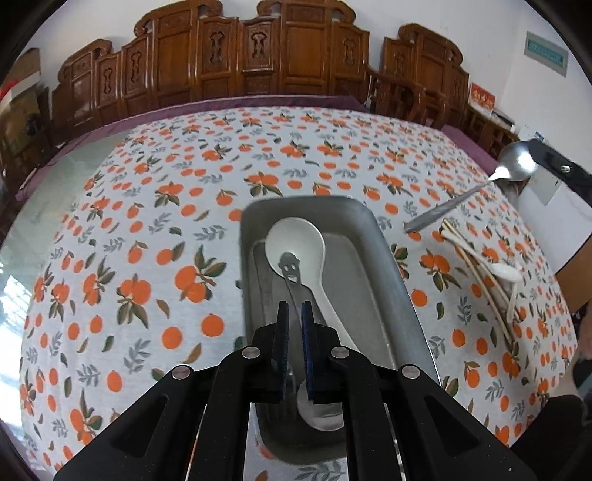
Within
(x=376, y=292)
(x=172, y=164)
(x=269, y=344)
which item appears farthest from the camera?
(x=172, y=164)

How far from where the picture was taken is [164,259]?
21.9 cm

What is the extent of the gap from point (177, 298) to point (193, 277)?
0.028 m

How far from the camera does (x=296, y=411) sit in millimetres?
144

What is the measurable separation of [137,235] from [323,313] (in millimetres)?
240

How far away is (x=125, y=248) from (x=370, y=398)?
0.289m

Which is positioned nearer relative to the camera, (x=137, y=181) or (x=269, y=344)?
(x=269, y=344)

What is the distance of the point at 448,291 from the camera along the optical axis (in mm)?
220

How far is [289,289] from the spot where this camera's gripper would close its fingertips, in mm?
77

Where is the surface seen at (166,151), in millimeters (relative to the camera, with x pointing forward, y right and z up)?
(363, -253, 197)

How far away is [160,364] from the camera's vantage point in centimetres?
15.5

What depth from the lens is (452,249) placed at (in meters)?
0.261

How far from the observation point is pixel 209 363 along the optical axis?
16.2cm

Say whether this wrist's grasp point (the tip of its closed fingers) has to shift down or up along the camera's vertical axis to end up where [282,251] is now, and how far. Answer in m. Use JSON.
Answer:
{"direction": "up", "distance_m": 0.035}

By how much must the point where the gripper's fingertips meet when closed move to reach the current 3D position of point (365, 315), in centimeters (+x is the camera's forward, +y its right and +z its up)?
(6.8, 6.5, -2.4)

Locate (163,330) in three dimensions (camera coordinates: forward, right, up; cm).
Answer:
(17.4, -12.1, -7.2)

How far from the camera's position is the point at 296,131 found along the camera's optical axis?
0.425 meters

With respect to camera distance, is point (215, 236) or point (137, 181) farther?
point (137, 181)

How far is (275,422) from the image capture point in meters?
0.138

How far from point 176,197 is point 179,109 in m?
0.924

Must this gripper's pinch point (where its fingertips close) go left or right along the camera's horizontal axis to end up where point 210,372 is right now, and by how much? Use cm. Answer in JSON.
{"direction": "left", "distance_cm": 3.2}

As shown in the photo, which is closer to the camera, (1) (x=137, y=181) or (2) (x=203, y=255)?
(2) (x=203, y=255)

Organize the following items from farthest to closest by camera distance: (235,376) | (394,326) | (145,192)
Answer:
(145,192), (394,326), (235,376)

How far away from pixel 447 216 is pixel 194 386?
1.252ft

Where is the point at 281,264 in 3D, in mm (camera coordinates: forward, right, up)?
(216, -13, -12)

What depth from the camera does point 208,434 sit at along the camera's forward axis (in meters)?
0.041

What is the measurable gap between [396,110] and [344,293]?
35.31 inches
